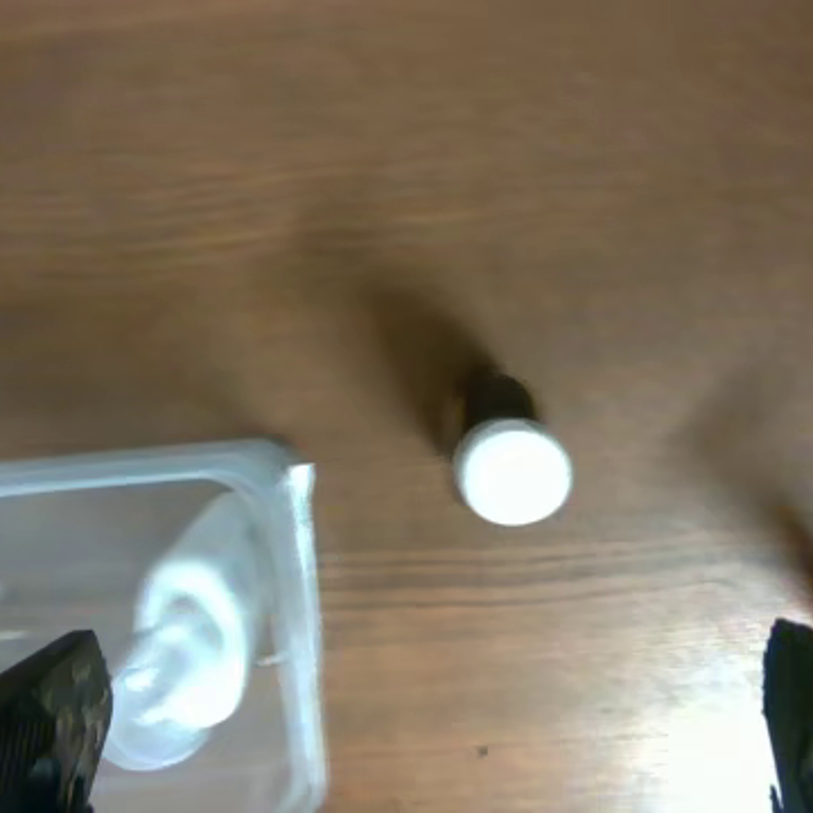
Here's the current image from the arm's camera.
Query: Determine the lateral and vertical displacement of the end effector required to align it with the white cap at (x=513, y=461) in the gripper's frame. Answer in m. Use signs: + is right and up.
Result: 0.030, -0.035
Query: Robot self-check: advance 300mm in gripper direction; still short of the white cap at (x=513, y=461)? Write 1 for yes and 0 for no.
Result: 0
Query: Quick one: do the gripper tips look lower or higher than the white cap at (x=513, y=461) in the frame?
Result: lower
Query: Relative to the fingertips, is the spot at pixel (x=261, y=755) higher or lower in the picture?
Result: lower
